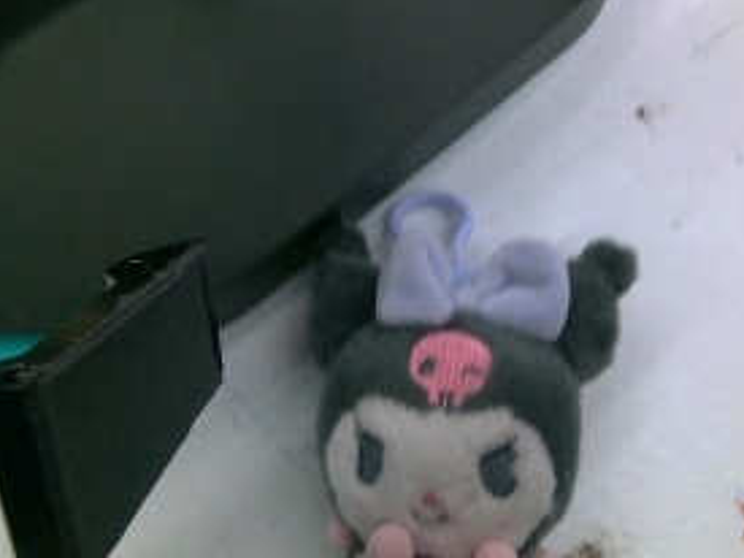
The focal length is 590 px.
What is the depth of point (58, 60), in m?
0.202
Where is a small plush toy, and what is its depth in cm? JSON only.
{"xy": [461, 348], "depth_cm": 13.6}
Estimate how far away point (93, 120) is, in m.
0.195
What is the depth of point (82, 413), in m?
0.060
